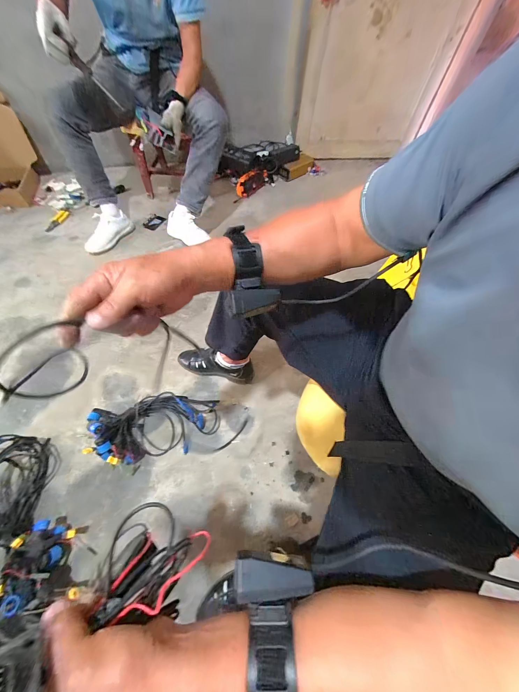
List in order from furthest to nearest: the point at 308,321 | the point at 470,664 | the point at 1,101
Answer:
the point at 1,101 > the point at 308,321 > the point at 470,664

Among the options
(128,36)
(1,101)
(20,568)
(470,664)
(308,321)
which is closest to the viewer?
(470,664)

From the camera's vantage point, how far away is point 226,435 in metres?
0.782

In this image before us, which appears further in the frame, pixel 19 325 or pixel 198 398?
pixel 19 325

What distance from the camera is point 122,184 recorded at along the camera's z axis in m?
1.363

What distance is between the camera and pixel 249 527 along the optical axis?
66.3 centimetres

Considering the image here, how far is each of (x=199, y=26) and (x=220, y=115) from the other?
0.766ft

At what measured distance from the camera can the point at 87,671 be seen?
166mm

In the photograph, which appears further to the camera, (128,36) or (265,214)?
(265,214)

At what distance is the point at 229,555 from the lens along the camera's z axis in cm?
62.5

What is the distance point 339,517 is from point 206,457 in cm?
50.0

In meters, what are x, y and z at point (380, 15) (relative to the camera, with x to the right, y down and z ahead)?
(0.516, -1.412, 1.072)

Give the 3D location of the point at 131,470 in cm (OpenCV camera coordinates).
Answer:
(-37.1, 36.0, 72.4)

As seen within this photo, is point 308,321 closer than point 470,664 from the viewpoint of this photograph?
No

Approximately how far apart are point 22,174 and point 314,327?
6.052 ft

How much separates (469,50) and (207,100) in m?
1.560

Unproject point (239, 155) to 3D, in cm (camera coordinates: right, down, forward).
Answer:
(-10.6, -98.7, 130.1)

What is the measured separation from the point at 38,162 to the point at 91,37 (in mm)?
707

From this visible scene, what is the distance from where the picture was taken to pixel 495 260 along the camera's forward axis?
180mm

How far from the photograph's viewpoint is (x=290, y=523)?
678 mm

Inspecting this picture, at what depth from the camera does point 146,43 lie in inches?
35.18

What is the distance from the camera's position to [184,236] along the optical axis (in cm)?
109.1

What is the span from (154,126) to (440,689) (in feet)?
4.142
